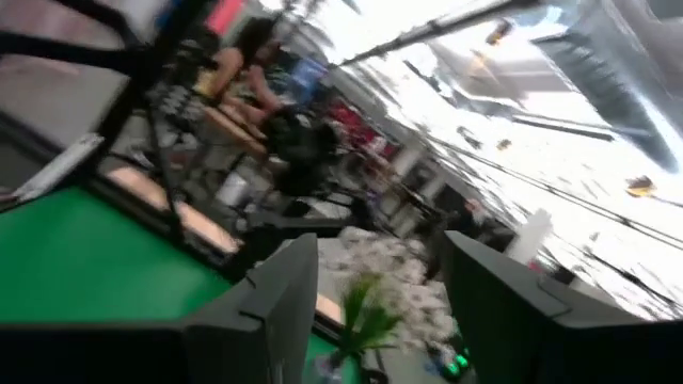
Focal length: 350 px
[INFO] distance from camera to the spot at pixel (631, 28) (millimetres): 2301
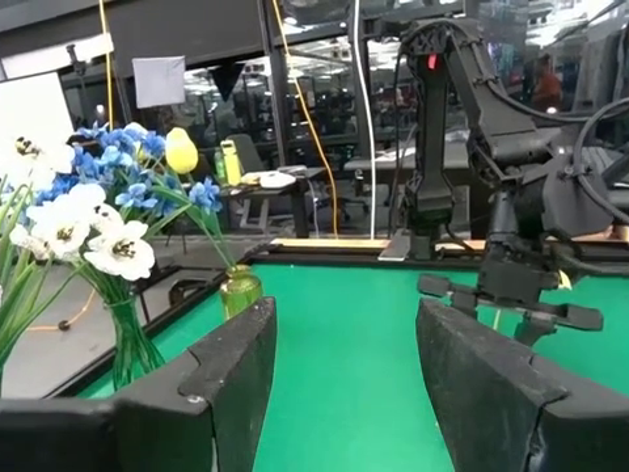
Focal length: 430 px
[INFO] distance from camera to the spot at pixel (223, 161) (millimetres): 2515
